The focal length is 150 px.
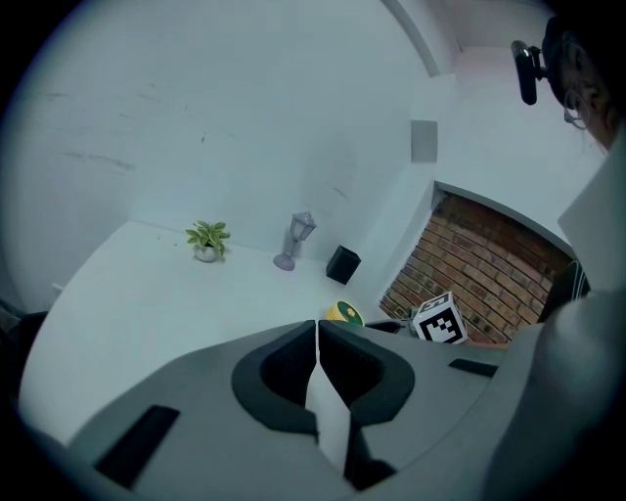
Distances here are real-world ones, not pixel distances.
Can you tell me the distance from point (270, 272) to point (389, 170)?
70.9cm

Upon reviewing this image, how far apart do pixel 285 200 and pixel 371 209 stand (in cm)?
44.6

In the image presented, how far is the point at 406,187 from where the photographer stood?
68.7 cm

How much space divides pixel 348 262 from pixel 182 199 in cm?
56.0

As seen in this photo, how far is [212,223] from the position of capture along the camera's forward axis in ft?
1.223

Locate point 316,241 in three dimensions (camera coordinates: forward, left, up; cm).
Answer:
(60.6, -1.0, 3.4)

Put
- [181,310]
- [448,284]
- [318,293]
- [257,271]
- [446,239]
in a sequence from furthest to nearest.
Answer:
[446,239] > [448,284] > [318,293] > [257,271] > [181,310]

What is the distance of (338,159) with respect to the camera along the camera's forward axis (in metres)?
0.480

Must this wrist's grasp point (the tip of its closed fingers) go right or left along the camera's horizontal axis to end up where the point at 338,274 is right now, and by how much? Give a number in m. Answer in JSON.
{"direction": "right", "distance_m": 0.087}

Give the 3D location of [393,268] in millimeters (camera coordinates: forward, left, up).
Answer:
(797, -464, -112)

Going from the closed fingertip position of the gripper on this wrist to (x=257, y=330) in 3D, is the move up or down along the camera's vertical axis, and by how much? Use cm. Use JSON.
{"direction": "down", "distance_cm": 8.5}

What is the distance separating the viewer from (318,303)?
0.381 m

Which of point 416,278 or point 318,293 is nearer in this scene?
point 318,293

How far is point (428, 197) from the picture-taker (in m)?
0.664

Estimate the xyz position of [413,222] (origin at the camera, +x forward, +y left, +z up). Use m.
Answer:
(0.682, -0.518, 0.141)

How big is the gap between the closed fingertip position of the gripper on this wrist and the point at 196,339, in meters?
0.192

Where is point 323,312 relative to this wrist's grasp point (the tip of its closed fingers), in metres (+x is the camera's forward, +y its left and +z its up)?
(0.245, -0.015, -0.106)

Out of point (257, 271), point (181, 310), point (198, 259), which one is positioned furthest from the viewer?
point (257, 271)

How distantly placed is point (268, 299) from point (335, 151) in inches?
20.08

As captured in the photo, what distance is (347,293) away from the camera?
0.514m

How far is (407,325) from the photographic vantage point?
23.1 centimetres

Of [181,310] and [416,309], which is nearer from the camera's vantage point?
[181,310]

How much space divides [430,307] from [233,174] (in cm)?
51.7

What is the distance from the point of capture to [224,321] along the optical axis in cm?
20.6

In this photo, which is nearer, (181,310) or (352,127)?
(181,310)

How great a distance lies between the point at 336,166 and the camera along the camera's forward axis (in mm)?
490

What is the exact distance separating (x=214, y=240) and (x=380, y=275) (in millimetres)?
750
